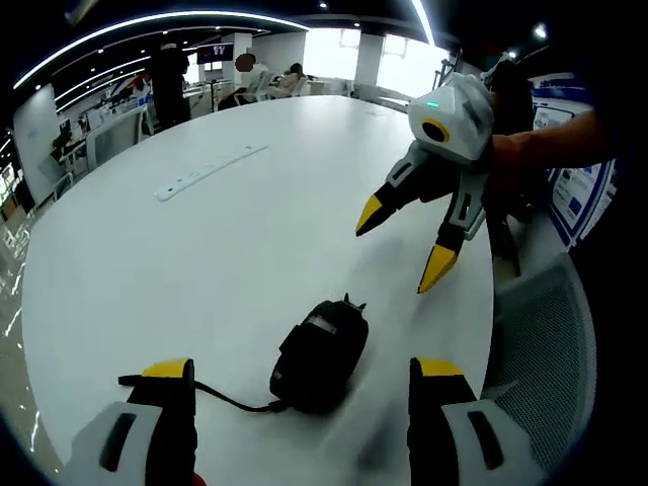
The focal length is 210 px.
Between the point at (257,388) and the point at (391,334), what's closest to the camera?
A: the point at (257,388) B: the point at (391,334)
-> A
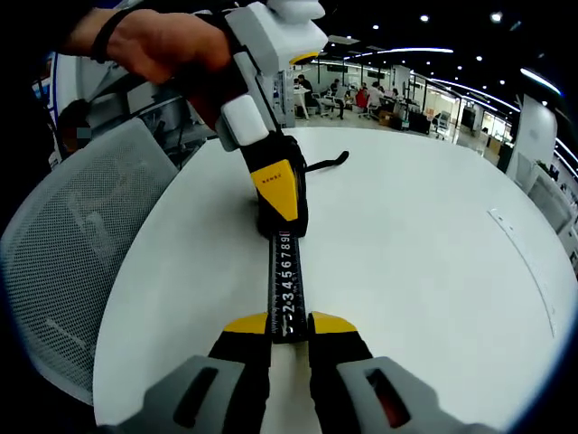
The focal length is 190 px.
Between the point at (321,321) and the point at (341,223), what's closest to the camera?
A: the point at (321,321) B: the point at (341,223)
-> A
